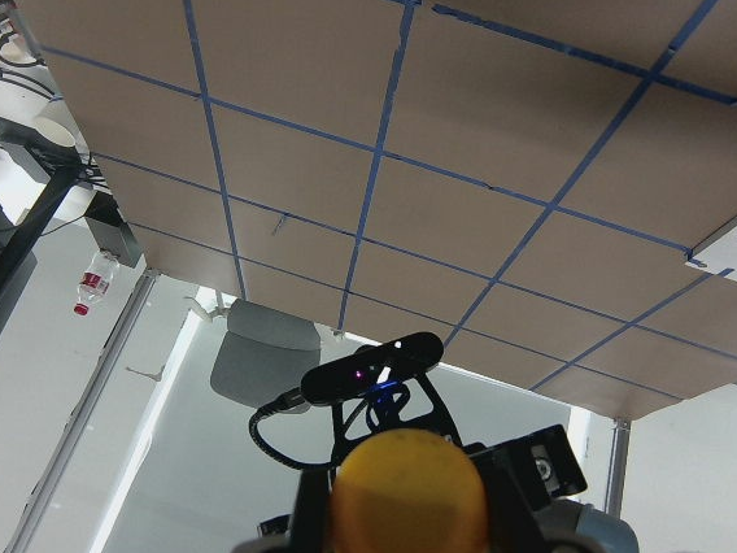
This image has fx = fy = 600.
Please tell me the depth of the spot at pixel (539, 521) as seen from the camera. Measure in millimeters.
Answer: about 141 millimeters
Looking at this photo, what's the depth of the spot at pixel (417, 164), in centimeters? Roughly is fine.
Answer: about 80 centimeters
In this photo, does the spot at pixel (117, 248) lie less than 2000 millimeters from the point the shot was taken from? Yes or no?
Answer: yes
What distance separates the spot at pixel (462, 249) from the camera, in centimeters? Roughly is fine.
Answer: about 96 centimeters
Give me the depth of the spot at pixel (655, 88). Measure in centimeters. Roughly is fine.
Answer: about 59 centimeters
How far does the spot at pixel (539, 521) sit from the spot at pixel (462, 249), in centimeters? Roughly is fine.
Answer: about 83 centimeters
